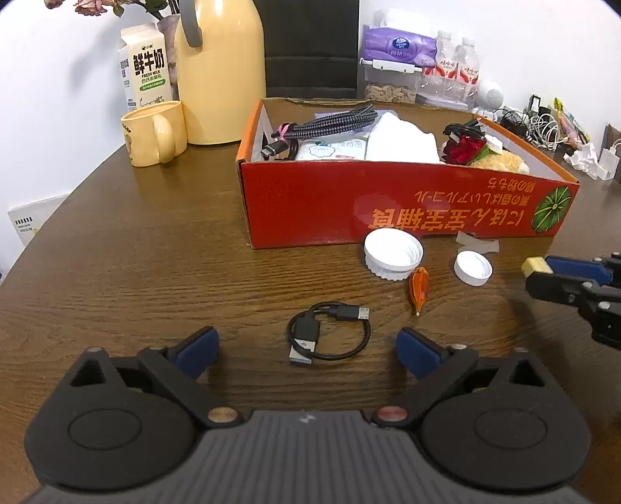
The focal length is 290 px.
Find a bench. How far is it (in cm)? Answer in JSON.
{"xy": [136, 272], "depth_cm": 19.9}
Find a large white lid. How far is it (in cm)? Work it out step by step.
Pixel: (392, 254)
Opposite edges: (363, 247), (421, 261)
Apparent size = √((421 - 363)² + (261 - 247)²) = 60 px
Real size ≈ 4.1 cm
Depth = focal length · real size / apparent size = 290 · 4.1 / 60 = 19.8 cm
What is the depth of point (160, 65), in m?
0.38
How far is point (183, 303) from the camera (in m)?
0.18
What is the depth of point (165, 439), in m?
0.05
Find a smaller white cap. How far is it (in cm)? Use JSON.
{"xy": [472, 266], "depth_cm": 19.1}
